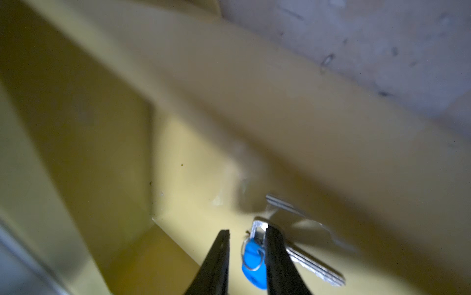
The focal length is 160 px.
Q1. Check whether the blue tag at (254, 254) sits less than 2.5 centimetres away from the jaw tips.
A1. yes

